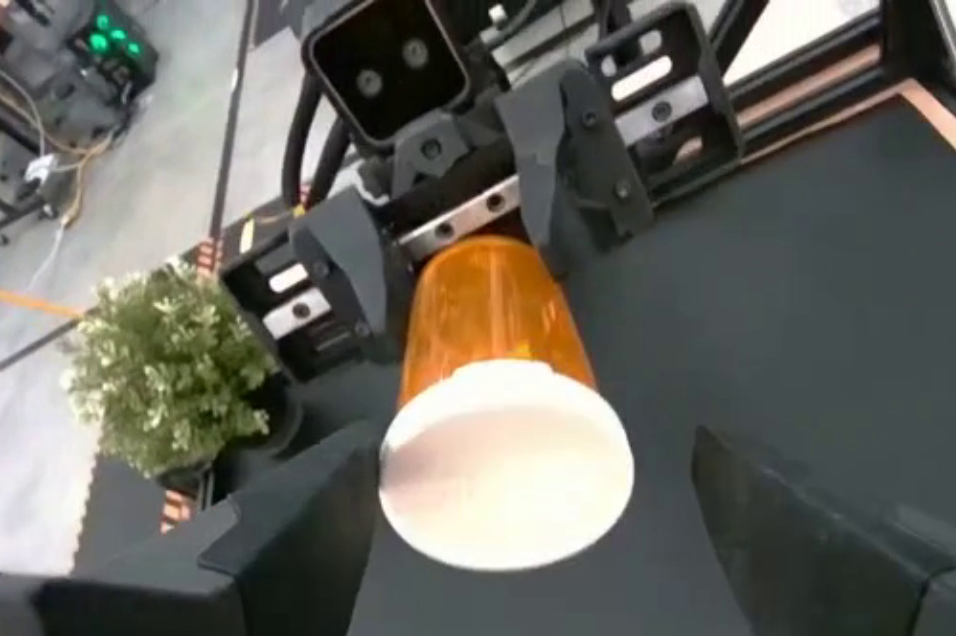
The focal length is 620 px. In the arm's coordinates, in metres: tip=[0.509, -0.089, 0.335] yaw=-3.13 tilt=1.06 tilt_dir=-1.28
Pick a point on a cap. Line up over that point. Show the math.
Cap: at (508, 472)
Where the gripper would land: (536, 460)
Offset right in the image: about -0.005 m
Offset up in the image: about -0.003 m
Image right, in the arm's axes = (cos(yaw), sin(yaw)) = (cos(-3.13), sin(-3.13)) = (-1.000, -0.012)
Image up, in the arm's axes = (-sin(yaw), cos(yaw)) = (0.012, -1.000)
Move = offset right * image right + offset up * image up = -0.005 * (-1.000, -0.012) + (-0.003) * (0.012, -1.000) = (0.005, 0.003) m
Target = tip + move = (0.509, -0.089) + (0.005, 0.003) = (0.514, -0.086) m
Length of the move = sqrt(0.005^2 + 0.003^2) = 0.006 m
Lined up before moving (within 0.02 m)? 0.006 < 0.02, so yes
